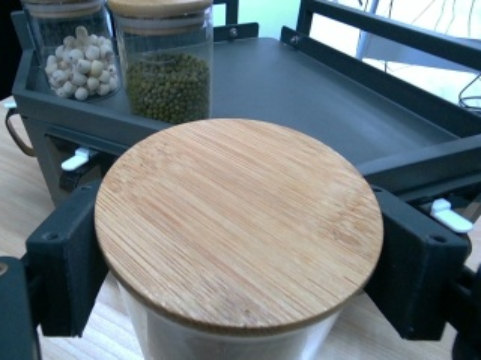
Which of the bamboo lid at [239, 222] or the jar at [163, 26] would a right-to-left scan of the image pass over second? the jar
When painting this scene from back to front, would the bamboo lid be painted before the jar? no
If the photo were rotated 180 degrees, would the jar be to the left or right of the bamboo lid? right
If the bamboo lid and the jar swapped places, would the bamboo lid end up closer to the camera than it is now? no
